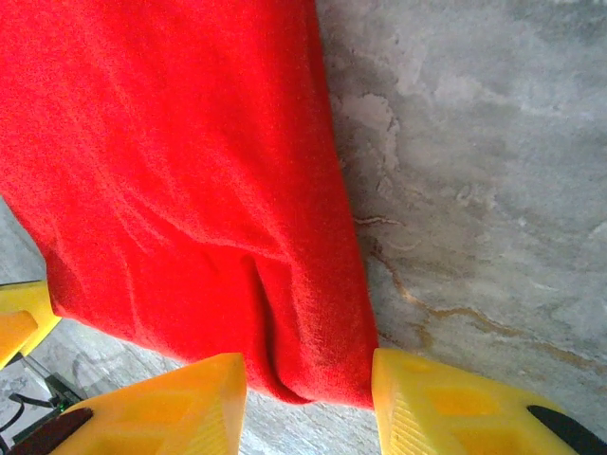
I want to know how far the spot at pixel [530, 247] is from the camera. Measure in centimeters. ~7.1 centimeters
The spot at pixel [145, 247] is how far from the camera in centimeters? ~15.6 centimeters
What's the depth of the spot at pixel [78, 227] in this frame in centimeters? ~19.2 centimeters
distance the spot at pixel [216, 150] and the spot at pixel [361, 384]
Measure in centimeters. ~7.6 centimeters
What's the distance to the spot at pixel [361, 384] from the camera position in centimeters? ~10.1 centimeters
